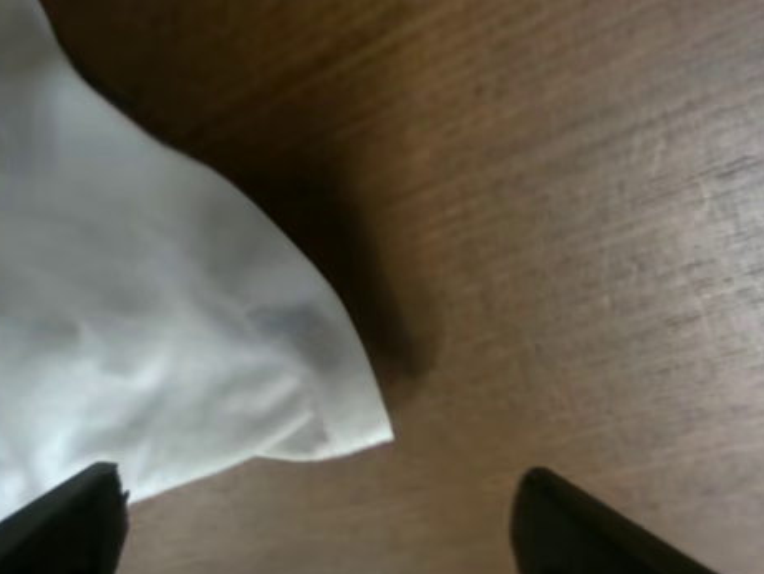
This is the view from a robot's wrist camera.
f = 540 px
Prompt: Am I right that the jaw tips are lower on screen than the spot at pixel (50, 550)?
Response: no

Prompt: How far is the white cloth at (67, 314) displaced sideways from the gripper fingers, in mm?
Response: left 57 millimetres

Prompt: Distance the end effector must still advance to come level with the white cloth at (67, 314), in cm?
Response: around 3.6 centimetres

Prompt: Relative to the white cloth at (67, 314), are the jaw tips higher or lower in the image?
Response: lower

